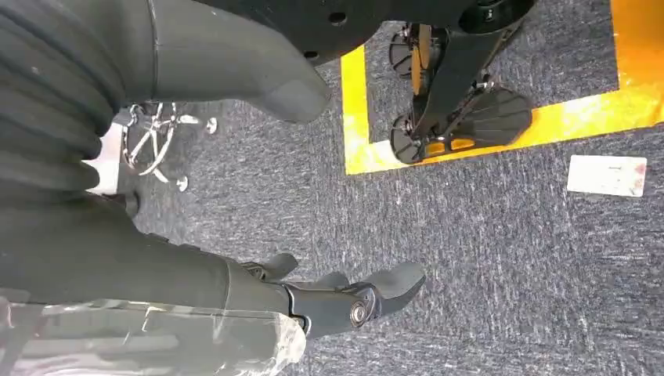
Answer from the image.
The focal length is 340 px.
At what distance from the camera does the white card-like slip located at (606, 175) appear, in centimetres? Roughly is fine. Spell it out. Fifty centimetres
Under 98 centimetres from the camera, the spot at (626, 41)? Yep
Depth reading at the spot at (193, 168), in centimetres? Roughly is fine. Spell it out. One hundred five centimetres
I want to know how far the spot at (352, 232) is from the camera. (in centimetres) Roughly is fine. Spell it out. Seventy-three centimetres
